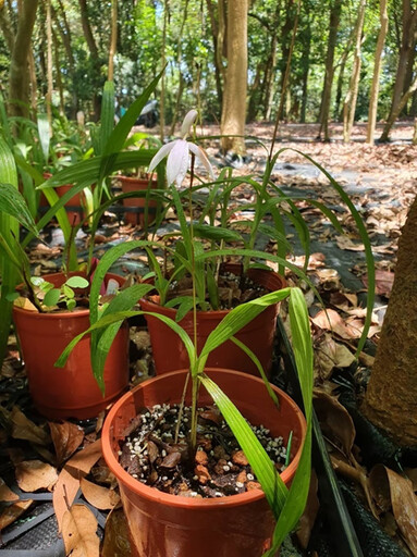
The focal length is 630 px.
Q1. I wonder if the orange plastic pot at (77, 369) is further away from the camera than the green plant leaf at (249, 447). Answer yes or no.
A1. Yes.

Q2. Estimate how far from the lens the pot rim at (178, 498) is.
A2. ~46 centimeters.

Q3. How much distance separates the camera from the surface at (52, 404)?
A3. ~73 centimeters.

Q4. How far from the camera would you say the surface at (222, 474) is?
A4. ~54 centimeters.

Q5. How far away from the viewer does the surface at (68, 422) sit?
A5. ~73 centimeters.

